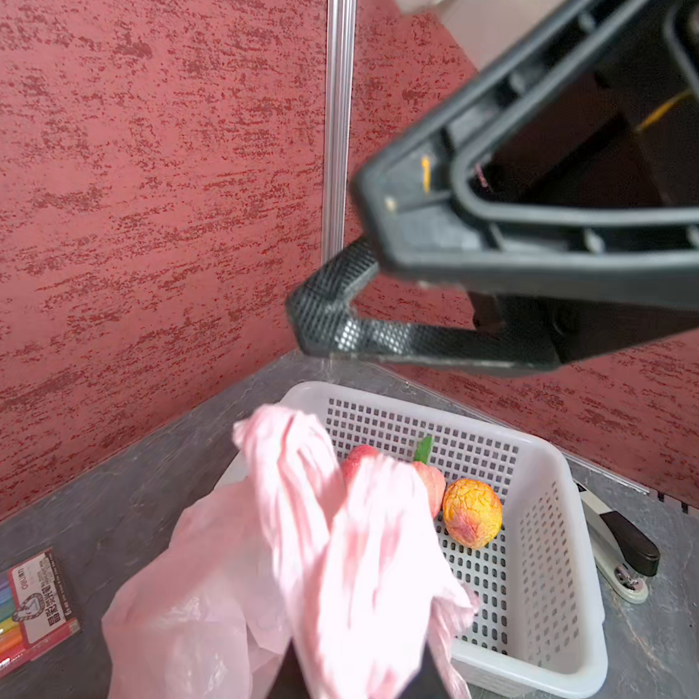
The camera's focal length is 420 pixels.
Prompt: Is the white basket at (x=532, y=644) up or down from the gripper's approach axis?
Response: down

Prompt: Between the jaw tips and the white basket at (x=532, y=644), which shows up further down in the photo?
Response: the white basket at (x=532, y=644)

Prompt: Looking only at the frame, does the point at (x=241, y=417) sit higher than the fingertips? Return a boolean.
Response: true

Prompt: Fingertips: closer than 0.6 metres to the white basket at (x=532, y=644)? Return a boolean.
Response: true

